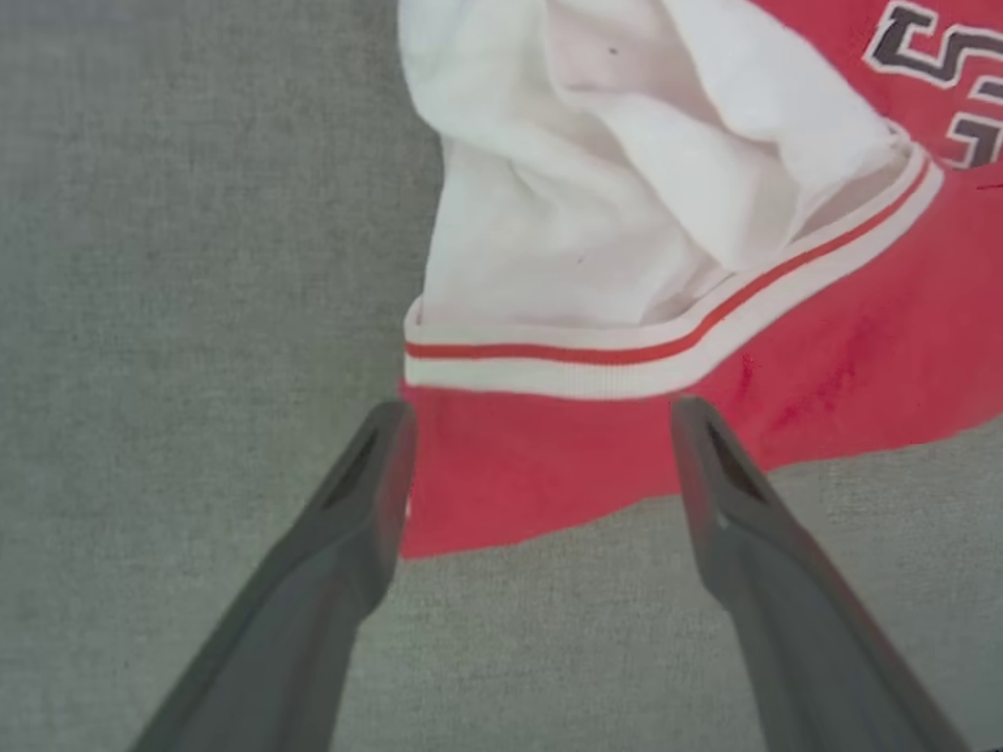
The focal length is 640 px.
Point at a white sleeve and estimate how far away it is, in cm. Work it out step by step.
Position in the image: (606, 120)
Edge pixels: (431, 127), (868, 106)
Apparent span = √((868 - 431)² + (127 - 106)²) = 438 px
Actual span ≈ 10.3 cm
Distance from the camera = focal length · actual span / apparent span = 640 · 10.3 / 438 = 15.1 cm
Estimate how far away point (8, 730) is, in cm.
15.7
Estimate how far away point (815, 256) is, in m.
0.157
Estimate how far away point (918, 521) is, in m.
0.217
